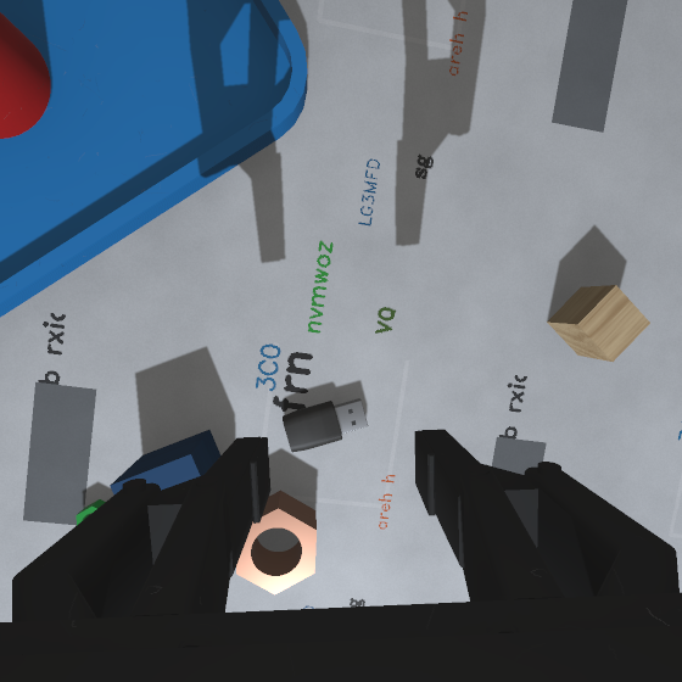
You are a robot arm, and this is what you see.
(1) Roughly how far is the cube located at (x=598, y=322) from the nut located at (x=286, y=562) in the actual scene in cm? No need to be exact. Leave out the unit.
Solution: 16
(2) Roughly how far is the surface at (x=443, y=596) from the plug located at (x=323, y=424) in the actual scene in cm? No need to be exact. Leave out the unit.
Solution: 10
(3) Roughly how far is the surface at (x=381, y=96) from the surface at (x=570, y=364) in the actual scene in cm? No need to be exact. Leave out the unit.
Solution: 14
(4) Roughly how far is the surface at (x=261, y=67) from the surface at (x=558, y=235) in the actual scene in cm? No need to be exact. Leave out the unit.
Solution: 14
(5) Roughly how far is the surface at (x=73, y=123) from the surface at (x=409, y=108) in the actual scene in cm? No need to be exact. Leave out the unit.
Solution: 13
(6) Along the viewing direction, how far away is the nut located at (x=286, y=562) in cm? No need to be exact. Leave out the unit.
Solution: 18
